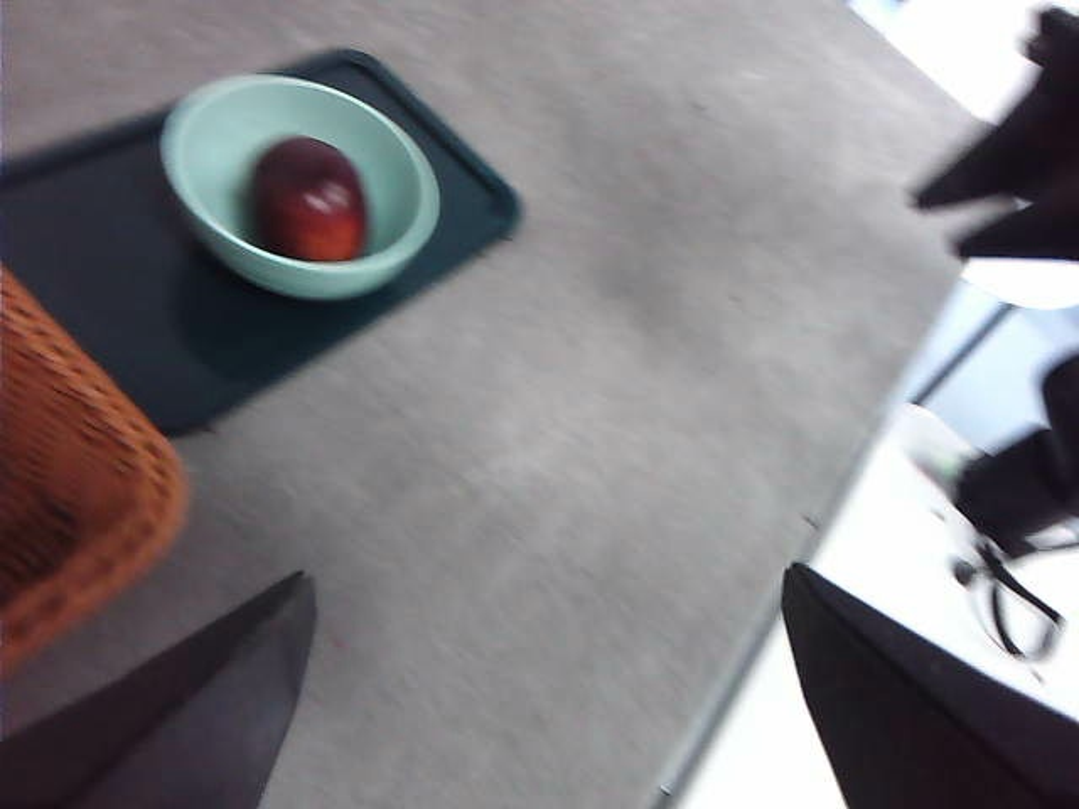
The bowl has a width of five inches.
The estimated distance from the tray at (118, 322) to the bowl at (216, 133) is four inches.
